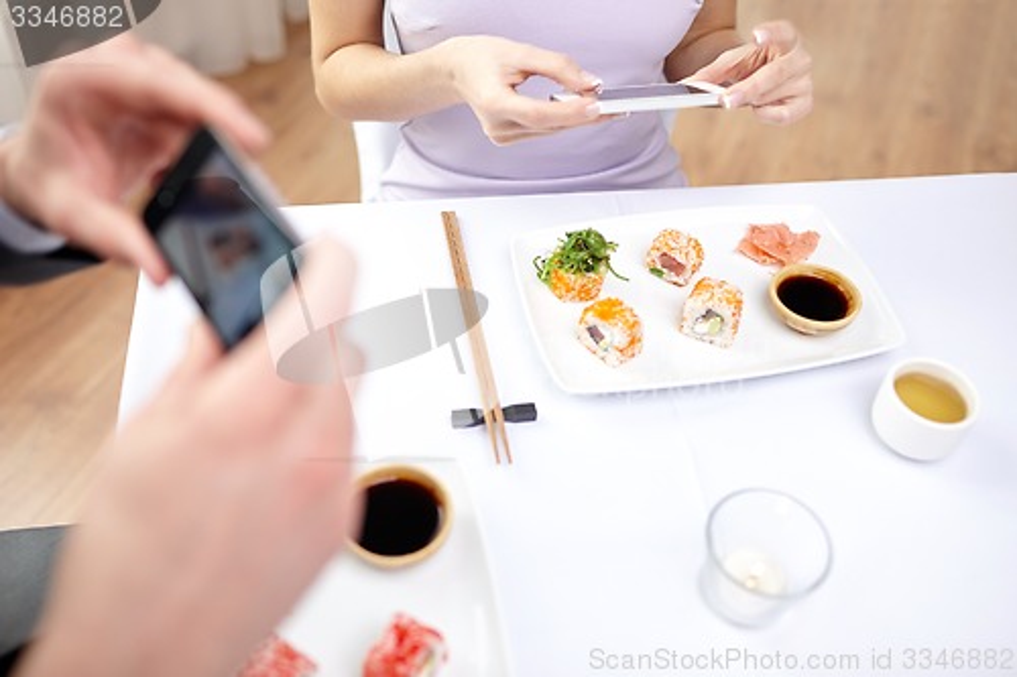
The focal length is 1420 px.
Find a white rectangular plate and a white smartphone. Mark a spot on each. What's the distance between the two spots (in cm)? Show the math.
White rectangular plate: pixel (668, 303), depth ≈ 101.3 cm
White smartphone: pixel (651, 96), depth ≈ 97.3 cm
Offset in the image plane ≈ 14.3 cm
Depth offset = 101.3 - 97.3 = 4.0 cm
Straight-line distance = √(offset in the image plane² + depth offset²) = √(14.3² + 4.0²) = 14.8 cm
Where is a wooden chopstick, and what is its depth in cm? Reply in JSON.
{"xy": [476, 340], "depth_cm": 96.8}
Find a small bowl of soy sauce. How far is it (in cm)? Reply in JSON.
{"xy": [401, 515], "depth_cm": 86.6}
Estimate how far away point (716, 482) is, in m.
0.907
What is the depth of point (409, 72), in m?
1.076
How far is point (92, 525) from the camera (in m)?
0.587
